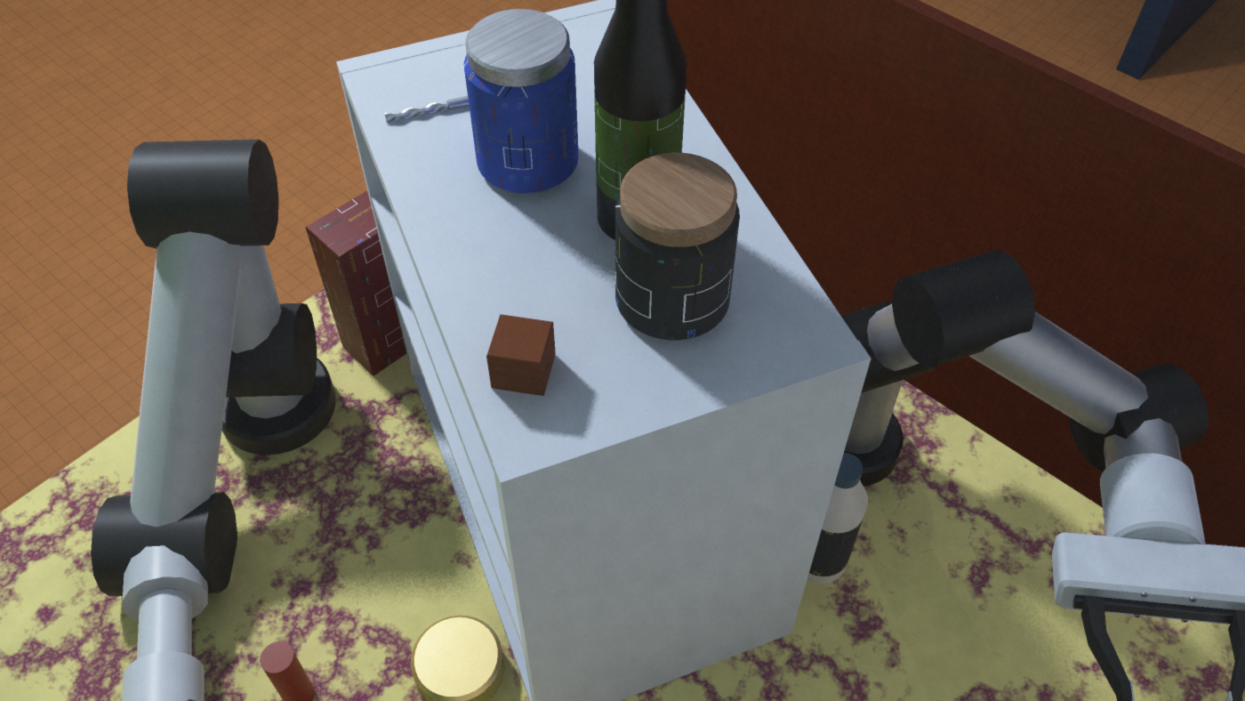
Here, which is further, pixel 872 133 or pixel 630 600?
pixel 872 133

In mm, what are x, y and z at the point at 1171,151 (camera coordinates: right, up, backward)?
(582, 211, -1180)

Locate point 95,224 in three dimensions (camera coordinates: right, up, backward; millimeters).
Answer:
(-1138, 272, -2408)

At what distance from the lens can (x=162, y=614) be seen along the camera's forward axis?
1011mm

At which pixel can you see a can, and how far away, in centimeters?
(458,660), 103.1 centimeters

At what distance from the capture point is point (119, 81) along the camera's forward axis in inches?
106.62

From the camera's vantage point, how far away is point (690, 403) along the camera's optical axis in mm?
719

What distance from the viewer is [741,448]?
76.7 centimetres

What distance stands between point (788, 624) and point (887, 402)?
238 mm

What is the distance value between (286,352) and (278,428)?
0.112 metres

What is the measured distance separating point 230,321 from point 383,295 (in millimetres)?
192

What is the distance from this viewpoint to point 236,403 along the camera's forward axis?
47.66 inches

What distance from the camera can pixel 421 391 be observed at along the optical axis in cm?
124.4

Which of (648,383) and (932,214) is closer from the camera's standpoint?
(648,383)

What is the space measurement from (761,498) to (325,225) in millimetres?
567

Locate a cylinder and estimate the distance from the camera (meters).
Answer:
(286, 672), 0.977 meters

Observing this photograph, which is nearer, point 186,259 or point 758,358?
point 758,358

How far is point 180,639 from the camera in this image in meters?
1.002

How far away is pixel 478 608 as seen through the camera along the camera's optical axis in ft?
3.610
